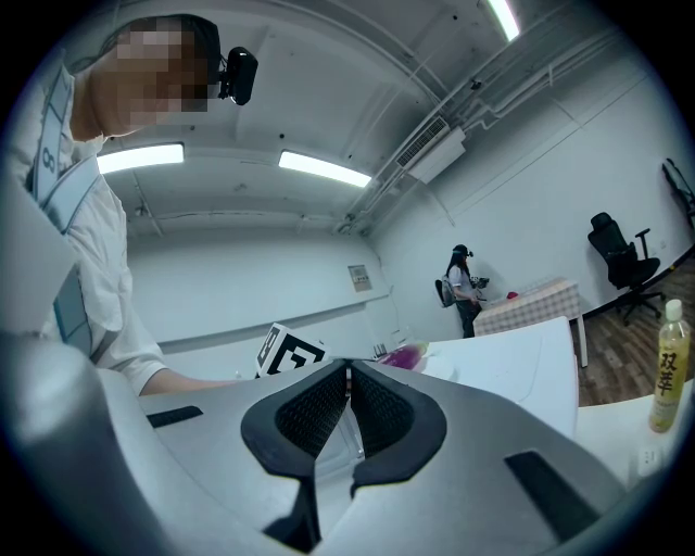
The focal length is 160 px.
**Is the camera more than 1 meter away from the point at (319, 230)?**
Yep

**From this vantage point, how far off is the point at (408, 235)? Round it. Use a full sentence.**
In camera coordinates, the point at (408, 235) has a depth of 3.0 meters.

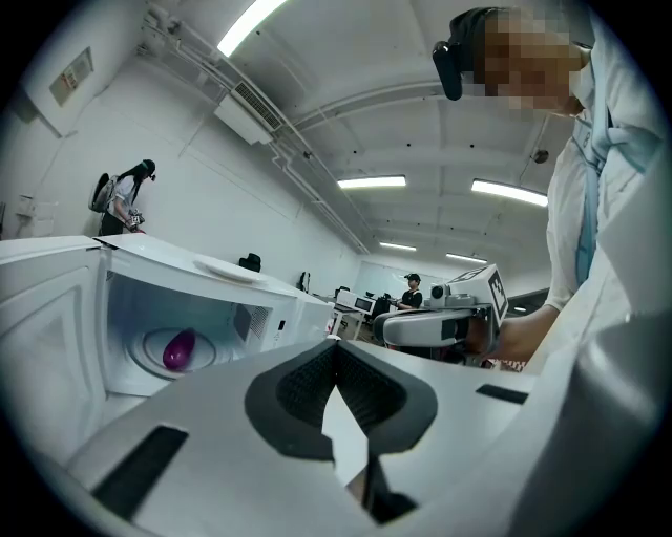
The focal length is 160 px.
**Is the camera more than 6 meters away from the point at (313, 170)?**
Nope

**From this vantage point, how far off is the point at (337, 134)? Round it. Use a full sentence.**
In camera coordinates, the point at (337, 134) has a depth of 2.5 meters.

